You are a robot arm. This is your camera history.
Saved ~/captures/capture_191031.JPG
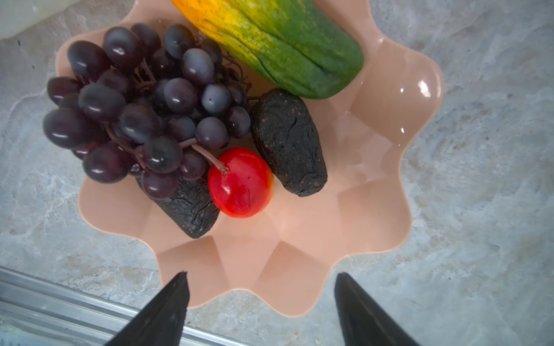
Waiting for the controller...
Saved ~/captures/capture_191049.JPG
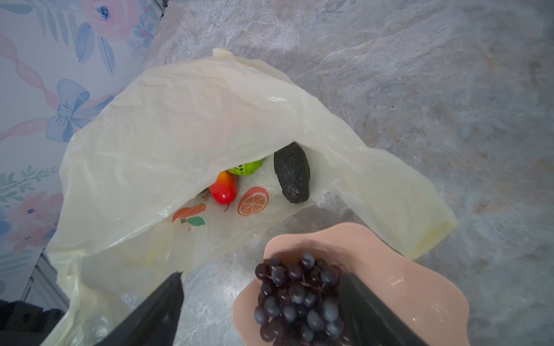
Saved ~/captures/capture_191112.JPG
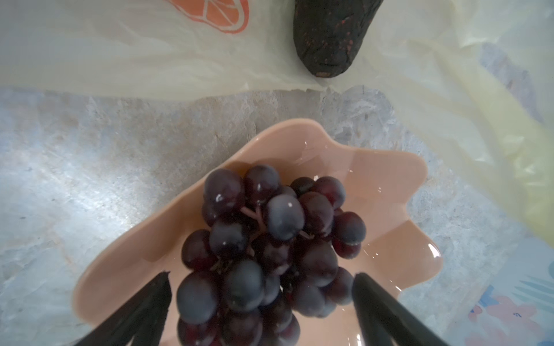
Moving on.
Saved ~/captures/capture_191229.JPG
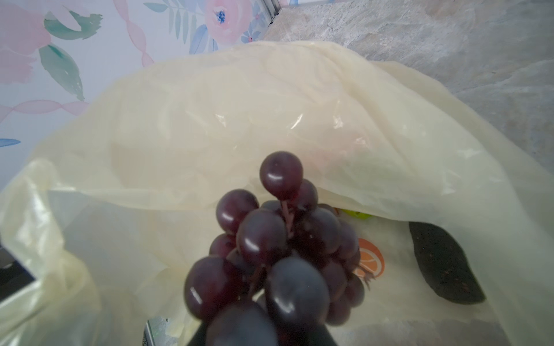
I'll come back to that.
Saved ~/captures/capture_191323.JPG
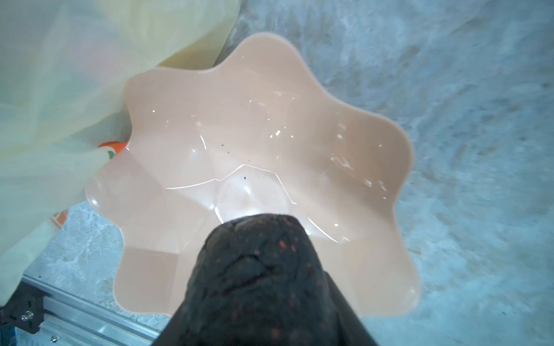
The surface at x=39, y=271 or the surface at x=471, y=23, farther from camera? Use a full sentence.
For the surface at x=39, y=271 versus the surface at x=471, y=23, the deeper object is the surface at x=39, y=271.

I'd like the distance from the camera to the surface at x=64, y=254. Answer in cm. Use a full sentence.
The distance from the camera to the surface at x=64, y=254 is 27.3 cm.

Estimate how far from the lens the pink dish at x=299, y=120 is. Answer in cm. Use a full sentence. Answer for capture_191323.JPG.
The pink dish at x=299, y=120 has a depth from the camera of 16.3 cm.

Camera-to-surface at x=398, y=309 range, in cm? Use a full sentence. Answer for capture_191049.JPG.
The photo places the surface at x=398, y=309 at a depth of 23.2 cm.

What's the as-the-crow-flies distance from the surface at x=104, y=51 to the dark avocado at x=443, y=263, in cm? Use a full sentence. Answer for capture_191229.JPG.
As the crow flies, the surface at x=104, y=51 to the dark avocado at x=443, y=263 is 59.8 cm.

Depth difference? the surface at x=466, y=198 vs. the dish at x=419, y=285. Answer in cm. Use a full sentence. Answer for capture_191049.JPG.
Taking the dish at x=419, y=285 as the reference, the surface at x=466, y=198 is farther away by 3.3 cm.

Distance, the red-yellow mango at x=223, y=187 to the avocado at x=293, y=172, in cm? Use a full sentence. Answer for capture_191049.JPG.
Measured in 3D, the distance from the red-yellow mango at x=223, y=187 to the avocado at x=293, y=172 is 11.7 cm.

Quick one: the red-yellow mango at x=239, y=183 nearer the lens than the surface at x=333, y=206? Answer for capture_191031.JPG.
Yes

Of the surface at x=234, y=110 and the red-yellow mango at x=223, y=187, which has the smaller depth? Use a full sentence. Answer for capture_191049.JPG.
Between the surface at x=234, y=110 and the red-yellow mango at x=223, y=187, the one closer to the camera is the surface at x=234, y=110.

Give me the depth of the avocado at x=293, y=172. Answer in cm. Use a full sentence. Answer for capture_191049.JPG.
The avocado at x=293, y=172 is at a depth of 27.5 cm.

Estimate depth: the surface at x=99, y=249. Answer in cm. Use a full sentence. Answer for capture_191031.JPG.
The z-distance from the camera to the surface at x=99, y=249 is 23.0 cm.

